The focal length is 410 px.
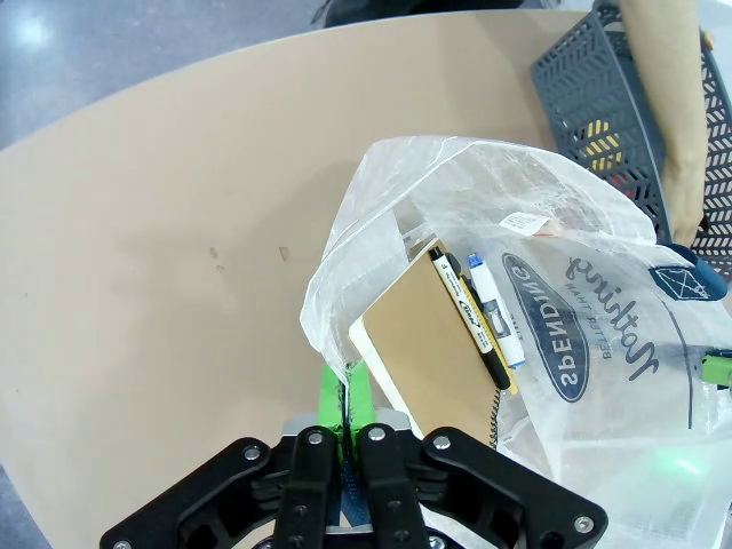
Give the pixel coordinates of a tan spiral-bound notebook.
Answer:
[429,349]

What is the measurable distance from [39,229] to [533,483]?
403 millimetres

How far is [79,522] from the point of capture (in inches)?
11.63

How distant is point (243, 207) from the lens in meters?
0.33

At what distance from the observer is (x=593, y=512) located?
70mm

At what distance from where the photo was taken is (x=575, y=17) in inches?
15.66

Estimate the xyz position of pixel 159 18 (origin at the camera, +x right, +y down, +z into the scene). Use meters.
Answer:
(-0.707, -0.897, 1.097)

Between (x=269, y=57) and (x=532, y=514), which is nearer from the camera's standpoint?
(x=532, y=514)

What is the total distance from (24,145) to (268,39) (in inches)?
43.81

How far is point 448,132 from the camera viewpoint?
366 millimetres

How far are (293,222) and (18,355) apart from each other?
0.966ft

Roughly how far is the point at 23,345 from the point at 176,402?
16.5 centimetres

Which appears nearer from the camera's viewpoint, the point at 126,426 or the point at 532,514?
the point at 532,514

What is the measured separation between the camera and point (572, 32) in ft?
0.96

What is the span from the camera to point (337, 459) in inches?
3.98

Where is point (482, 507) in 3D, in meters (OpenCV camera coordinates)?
(0.029, 0.056, 0.088)

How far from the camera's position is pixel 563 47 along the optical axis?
1.031 feet
